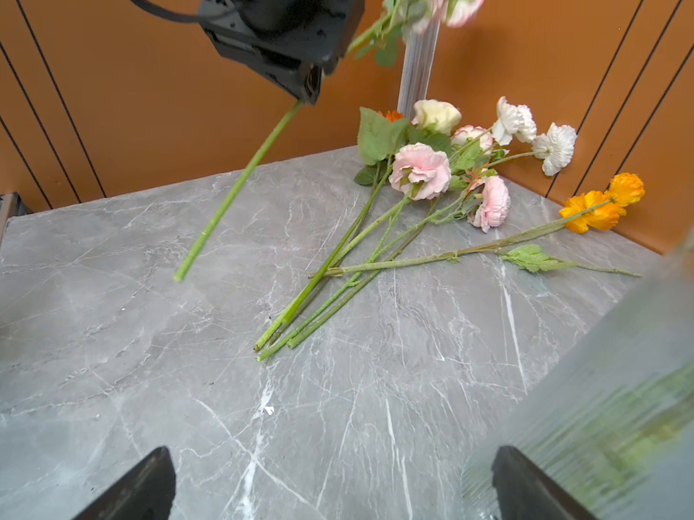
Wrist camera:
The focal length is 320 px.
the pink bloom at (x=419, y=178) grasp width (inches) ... 3
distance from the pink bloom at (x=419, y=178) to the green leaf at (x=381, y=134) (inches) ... 6
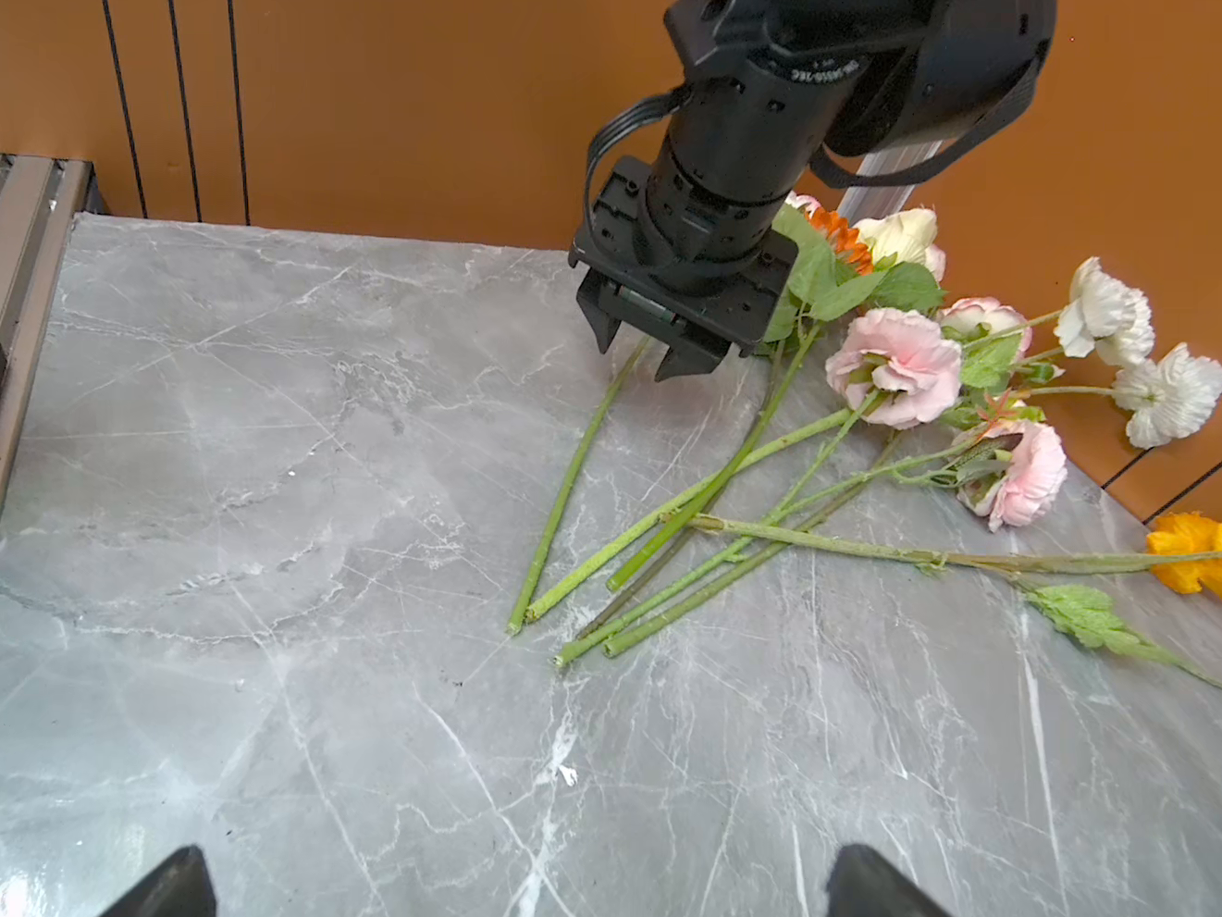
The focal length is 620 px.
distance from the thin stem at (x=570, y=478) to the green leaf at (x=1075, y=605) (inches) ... 12
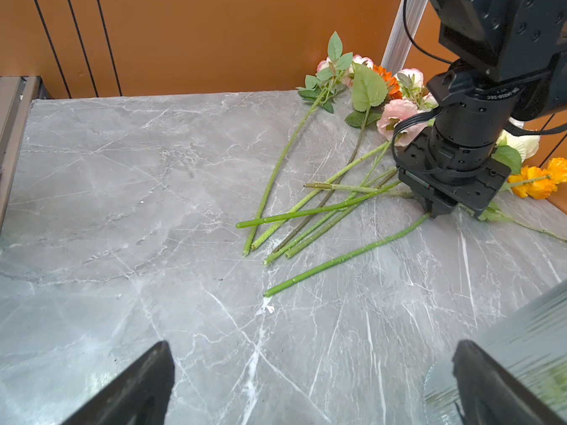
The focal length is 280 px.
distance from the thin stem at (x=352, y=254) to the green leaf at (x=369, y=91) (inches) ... 14
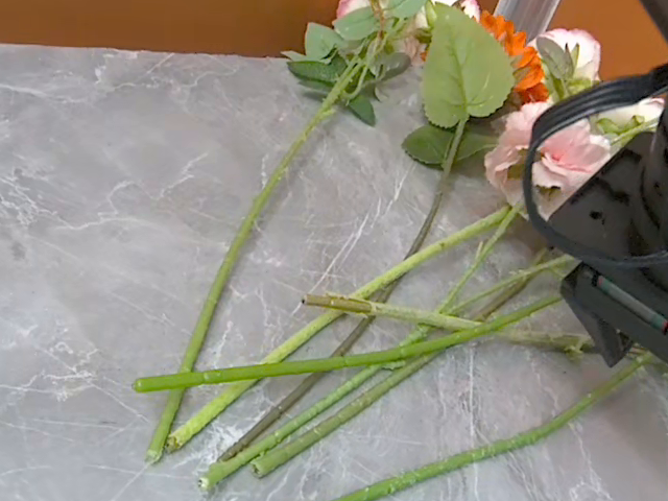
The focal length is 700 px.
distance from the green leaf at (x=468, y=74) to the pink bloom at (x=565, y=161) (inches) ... 6
